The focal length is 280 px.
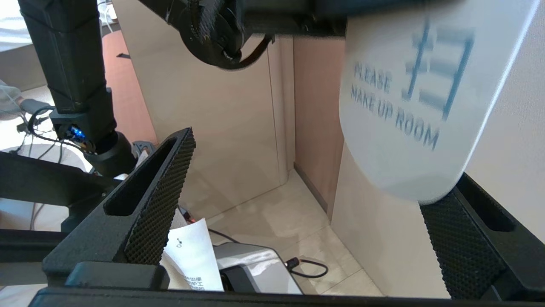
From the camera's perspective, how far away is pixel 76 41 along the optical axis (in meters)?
0.392

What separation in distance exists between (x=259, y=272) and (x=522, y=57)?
791mm

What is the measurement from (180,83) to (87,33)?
315mm

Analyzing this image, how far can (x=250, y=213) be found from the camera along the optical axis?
44.36 inches

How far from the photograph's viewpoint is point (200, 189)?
3.272ft

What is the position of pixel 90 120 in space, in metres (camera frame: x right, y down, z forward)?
(-0.330, -0.063, 0.490)

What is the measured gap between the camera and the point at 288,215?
1.075 meters

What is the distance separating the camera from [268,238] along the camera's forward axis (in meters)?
1.044

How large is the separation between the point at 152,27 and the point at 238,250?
68.2 cm

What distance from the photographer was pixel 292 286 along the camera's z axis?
816 millimetres

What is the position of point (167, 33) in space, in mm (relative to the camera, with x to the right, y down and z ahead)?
(-248, -286, 642)

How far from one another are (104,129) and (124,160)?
8.8cm

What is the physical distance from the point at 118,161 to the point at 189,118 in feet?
0.798

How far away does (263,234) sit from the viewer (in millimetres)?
1061

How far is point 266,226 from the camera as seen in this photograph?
1.075 m

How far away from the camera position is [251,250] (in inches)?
35.15

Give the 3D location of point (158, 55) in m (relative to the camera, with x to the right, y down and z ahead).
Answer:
(-0.274, -0.237, 0.648)

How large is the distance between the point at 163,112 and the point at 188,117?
6.7cm
